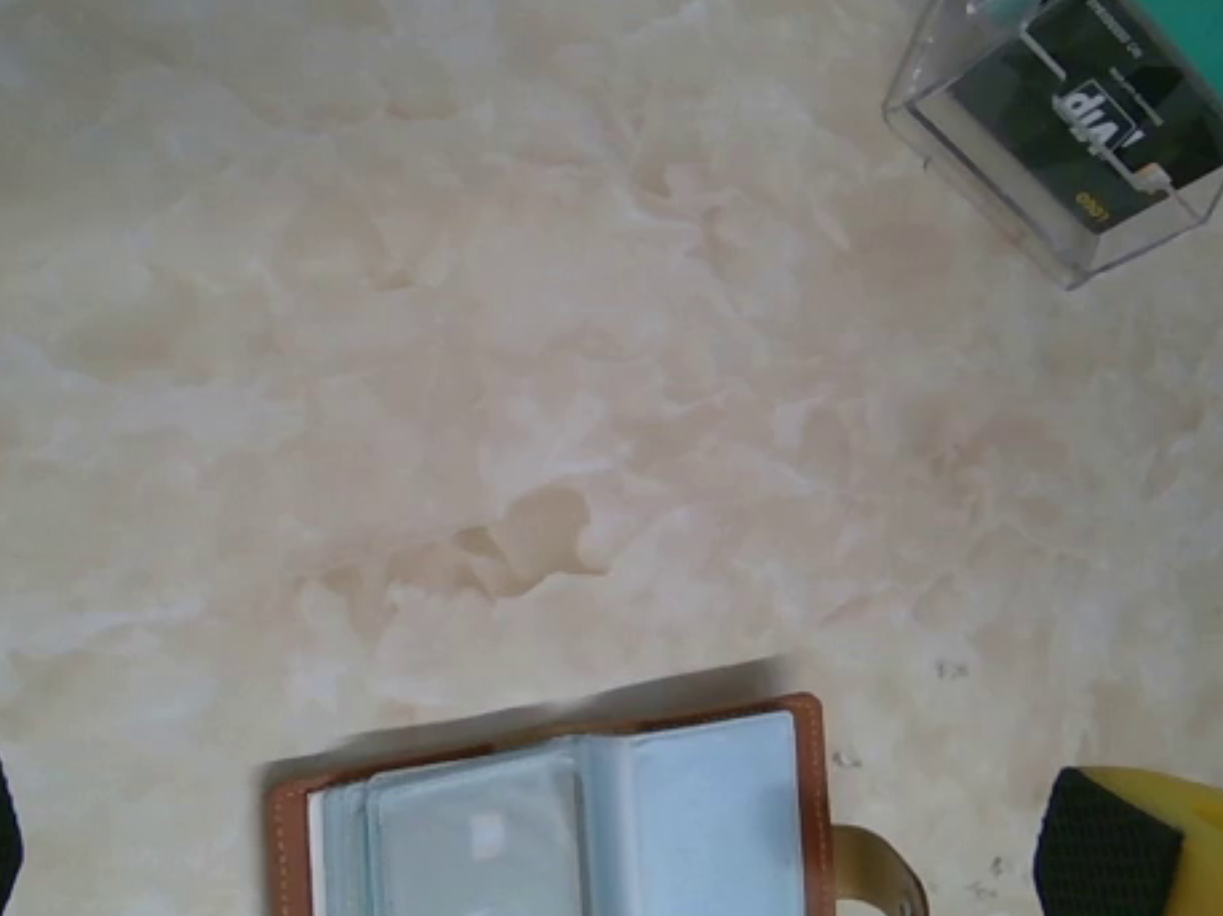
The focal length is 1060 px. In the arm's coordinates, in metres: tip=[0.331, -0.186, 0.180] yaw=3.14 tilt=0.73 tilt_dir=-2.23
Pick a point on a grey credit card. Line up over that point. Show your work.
Grey credit card: pixel (468, 914)
Spot straight below the gripper: (179, 642)
Offset right in the image ≈ 0.067 m
Offset up in the image ≈ -0.066 m
Image right, in the arm's axes = (cos(yaw), sin(yaw)) = (cos(3.14), sin(3.14)) = (-1.000, 0.002)
Image up, in the arm's axes = (-sin(yaw), cos(yaw)) = (-0.002, -1.000)
Move = offset right × image right + offset up × image up = 0.067 × (-1.000, 0.002) + (-0.066) × (-0.002, -1.000) = (-0.067, 0.066) m
New position = tip + move = (0.331, -0.186) + (-0.067, 0.066) = (0.264, -0.120) m
Length of the move = √((-0.067)² + 0.066²) = 0.094 m
Lined up before moving (within 0.02 m)? 0.094 ≥ 0.02, so no
